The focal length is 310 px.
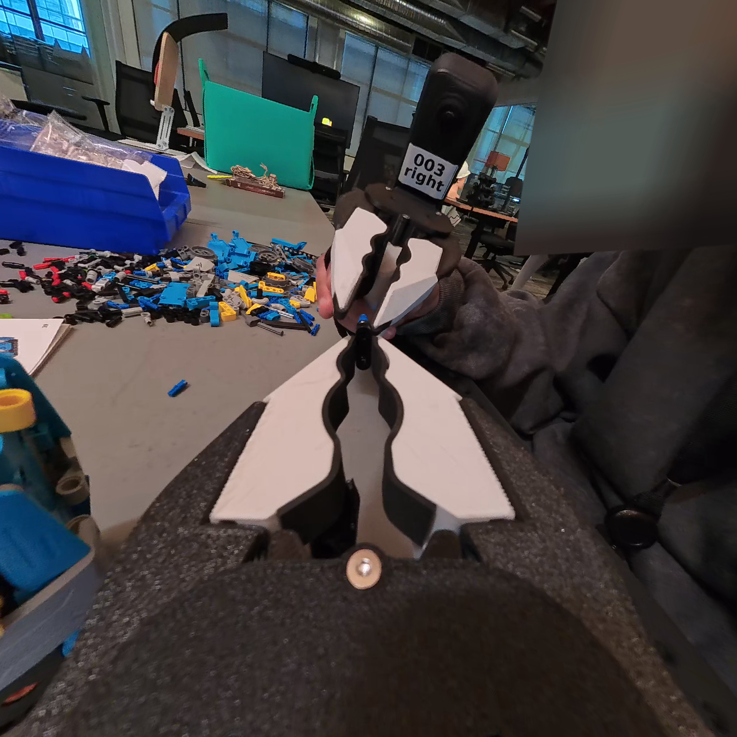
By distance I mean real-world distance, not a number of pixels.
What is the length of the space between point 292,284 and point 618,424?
41.5 cm

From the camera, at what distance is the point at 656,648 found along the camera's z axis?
148 mm

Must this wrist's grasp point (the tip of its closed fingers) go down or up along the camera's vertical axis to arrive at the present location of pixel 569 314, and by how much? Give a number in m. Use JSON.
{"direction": "up", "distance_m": 0.046}

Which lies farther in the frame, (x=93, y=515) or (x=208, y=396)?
(x=208, y=396)

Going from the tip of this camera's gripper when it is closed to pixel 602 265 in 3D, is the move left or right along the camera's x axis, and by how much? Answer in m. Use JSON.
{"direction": "right", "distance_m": 0.257}

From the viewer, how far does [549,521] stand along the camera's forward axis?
0.06 metres

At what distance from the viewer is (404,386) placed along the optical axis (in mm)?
101

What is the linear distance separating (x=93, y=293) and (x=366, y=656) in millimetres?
404

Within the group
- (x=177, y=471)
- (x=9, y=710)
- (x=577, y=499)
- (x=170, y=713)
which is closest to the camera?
(x=170, y=713)

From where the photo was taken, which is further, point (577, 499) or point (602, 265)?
point (602, 265)

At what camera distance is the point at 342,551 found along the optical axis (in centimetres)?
17.2

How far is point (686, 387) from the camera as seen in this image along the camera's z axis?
238 mm

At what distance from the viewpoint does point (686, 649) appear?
5.95 inches

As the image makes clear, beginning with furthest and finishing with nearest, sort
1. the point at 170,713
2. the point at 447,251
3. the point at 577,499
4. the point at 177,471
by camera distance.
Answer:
1. the point at 577,499
2. the point at 447,251
3. the point at 177,471
4. the point at 170,713

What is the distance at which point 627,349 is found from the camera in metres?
0.28

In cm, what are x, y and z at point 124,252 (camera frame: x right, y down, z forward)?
(-31.8, -15.1, 40.4)

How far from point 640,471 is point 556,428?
0.10m

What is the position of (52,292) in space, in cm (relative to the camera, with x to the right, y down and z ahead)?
(-31.0, -7.5, 30.2)

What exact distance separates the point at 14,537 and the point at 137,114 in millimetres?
3994

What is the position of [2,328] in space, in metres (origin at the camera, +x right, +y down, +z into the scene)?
(-0.288, -0.031, 0.243)

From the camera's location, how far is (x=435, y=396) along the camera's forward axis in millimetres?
96

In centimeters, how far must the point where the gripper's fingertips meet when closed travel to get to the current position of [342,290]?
2.8

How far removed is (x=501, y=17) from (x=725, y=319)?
639.5 cm

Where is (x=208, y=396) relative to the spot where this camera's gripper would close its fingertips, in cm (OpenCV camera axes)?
(-12.6, 3.7, 9.0)

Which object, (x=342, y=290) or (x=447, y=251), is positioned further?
(x=447, y=251)

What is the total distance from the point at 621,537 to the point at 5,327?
0.51 meters

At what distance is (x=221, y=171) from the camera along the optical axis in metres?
1.19
